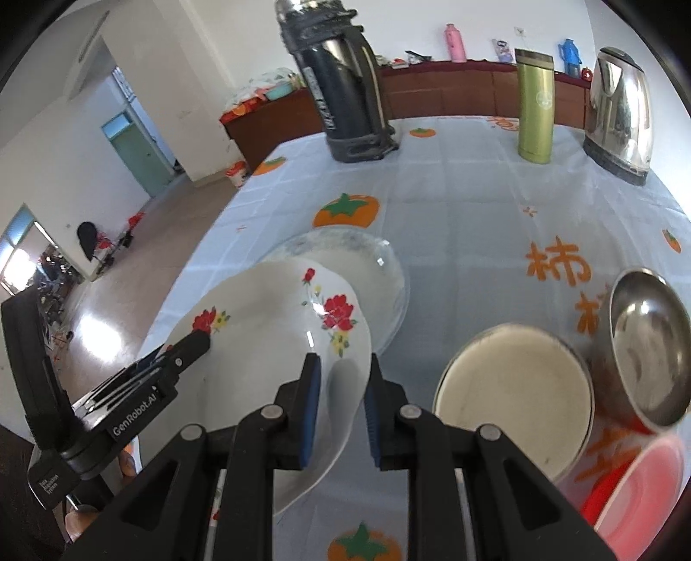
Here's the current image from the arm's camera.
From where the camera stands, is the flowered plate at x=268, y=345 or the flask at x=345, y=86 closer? It's the flowered plate.
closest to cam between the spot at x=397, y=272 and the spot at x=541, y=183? Should be the spot at x=397, y=272.
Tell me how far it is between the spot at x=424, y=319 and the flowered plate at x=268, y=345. Around 5.1 inches, point to point.
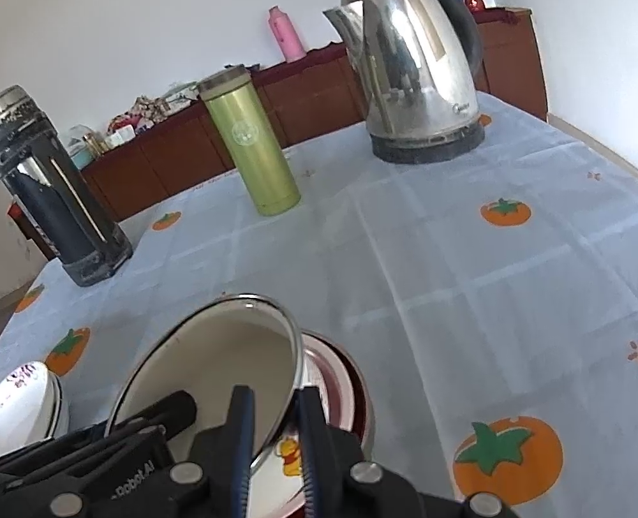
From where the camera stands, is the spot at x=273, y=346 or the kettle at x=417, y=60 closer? It's the spot at x=273, y=346.
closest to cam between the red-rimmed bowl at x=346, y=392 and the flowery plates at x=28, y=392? Should be the red-rimmed bowl.
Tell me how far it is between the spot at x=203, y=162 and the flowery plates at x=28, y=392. Around 79.7 inches, point to point.
